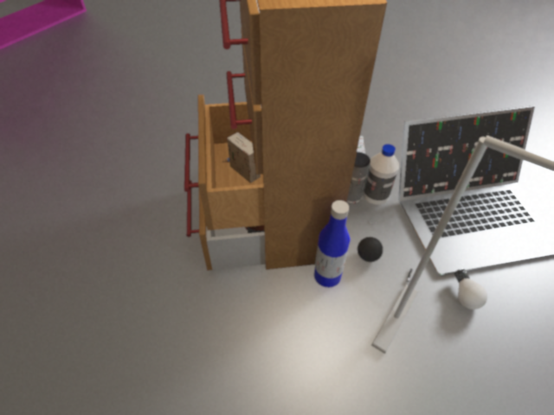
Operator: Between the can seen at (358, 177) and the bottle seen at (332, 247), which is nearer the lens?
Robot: the bottle
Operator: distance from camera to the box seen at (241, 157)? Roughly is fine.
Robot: 0.85 m
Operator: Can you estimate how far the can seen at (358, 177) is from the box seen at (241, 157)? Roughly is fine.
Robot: 0.29 m
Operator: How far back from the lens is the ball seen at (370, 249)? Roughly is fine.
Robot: 0.89 m
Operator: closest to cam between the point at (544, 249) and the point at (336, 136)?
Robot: the point at (336, 136)
